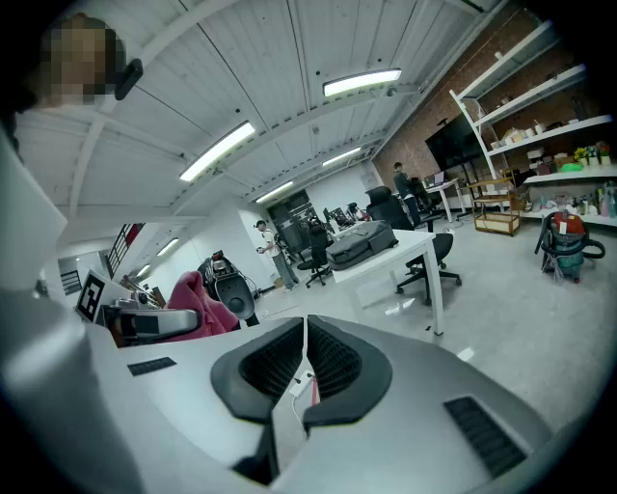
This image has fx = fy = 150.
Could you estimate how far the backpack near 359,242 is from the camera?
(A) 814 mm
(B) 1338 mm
(A) 814 mm
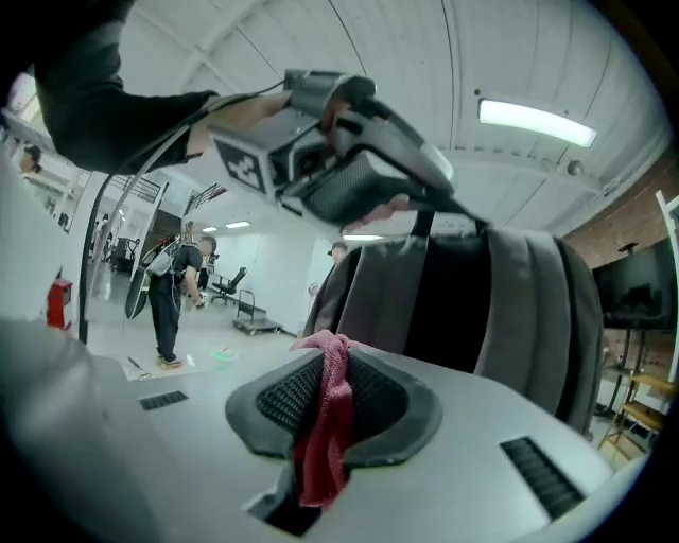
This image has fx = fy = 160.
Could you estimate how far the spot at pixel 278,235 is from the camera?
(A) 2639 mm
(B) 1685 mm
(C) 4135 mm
(C) 4135 mm
